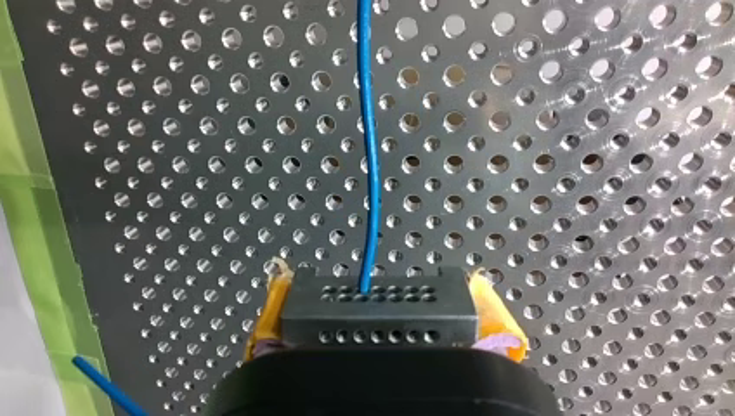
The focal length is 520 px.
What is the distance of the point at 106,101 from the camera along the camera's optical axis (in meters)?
0.26

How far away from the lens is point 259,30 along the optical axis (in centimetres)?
23.4

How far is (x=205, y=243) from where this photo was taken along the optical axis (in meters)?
0.29

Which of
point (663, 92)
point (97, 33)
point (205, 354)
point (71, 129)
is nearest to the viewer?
point (663, 92)

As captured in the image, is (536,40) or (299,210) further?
(299,210)

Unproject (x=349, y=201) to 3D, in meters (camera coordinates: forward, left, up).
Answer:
(0.263, 0.010, 0.010)

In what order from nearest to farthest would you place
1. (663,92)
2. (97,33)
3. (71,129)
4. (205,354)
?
(663,92), (97,33), (71,129), (205,354)

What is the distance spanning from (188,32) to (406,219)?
5.30 inches

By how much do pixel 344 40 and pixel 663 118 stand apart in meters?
0.14

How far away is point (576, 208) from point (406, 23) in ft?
0.37

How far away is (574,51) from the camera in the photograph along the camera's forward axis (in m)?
0.21

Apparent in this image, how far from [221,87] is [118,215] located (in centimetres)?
10.2

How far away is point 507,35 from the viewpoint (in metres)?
0.22

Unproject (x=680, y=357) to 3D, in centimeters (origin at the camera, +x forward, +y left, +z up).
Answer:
(26.6, -15.8, -6.9)

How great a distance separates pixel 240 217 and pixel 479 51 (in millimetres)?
147

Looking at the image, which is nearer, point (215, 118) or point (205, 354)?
point (215, 118)

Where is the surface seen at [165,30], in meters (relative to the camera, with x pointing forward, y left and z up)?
(0.242, 0.094, 0.089)

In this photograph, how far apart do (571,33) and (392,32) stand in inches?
2.87

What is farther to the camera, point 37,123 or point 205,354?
point 205,354

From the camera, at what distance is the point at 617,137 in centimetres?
22.7

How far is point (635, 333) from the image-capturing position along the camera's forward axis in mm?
268

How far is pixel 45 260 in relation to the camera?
1.040ft

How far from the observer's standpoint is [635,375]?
276mm
